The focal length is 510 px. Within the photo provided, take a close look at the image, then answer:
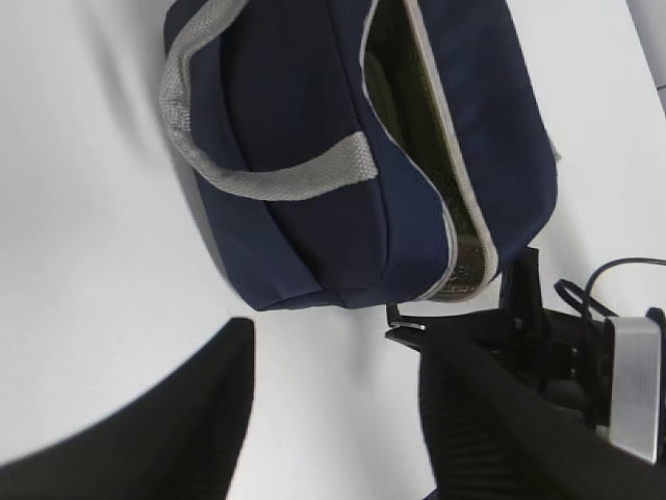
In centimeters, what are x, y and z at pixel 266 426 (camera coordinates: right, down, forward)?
(-5.3, 15.3, 40.8)

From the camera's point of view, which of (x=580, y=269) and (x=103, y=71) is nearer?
(x=103, y=71)

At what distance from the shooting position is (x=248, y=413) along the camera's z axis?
0.360ft

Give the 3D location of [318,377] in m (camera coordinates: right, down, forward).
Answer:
(-0.012, 0.122, 0.432)

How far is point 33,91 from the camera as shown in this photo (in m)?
0.37

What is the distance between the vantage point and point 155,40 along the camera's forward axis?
409mm

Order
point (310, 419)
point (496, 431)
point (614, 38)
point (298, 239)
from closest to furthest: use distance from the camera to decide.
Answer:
point (496, 431) → point (298, 239) → point (310, 419) → point (614, 38)

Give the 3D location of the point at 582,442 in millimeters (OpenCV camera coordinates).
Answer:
(34, 29, 71)

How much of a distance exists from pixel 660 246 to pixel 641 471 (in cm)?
68.9

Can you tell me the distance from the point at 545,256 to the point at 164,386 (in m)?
0.54

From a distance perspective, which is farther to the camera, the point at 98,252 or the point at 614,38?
the point at 614,38

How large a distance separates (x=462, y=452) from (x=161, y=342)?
0.33 meters

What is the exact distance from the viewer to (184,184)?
40.3cm

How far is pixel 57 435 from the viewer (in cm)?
34.6

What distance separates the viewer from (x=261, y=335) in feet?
1.36

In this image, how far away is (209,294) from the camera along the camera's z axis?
1.318 ft

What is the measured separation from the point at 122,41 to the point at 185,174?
0.11m

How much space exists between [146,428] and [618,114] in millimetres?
705

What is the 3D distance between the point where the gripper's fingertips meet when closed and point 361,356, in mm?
341

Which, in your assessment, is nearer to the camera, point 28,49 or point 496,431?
point 496,431

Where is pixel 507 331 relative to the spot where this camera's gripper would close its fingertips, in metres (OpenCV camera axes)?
(0.105, 0.029, 0.197)

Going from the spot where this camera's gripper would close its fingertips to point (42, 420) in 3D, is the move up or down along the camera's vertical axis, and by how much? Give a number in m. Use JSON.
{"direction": "down", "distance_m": 0.093}

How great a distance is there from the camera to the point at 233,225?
0.35 meters

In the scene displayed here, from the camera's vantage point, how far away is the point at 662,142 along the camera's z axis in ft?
2.21

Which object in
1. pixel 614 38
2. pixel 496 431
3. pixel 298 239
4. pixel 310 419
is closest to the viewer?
pixel 496 431

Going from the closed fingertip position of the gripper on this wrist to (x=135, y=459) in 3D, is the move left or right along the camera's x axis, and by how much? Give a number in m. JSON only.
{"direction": "left", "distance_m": 0.026}

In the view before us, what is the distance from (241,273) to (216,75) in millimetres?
141
